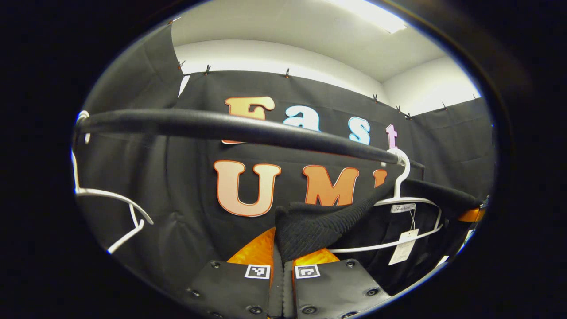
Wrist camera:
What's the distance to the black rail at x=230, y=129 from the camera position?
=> Approx. 69 mm.
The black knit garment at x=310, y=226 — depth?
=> Approx. 114 mm.
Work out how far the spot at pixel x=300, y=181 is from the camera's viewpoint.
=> Approx. 664 mm.
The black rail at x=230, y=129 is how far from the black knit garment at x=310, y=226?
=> Approx. 111 mm.
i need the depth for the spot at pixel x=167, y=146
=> Approx. 522 mm.
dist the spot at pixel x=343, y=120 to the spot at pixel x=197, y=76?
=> Approx. 1071 mm.
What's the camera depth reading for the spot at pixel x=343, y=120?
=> Approx. 767 mm.
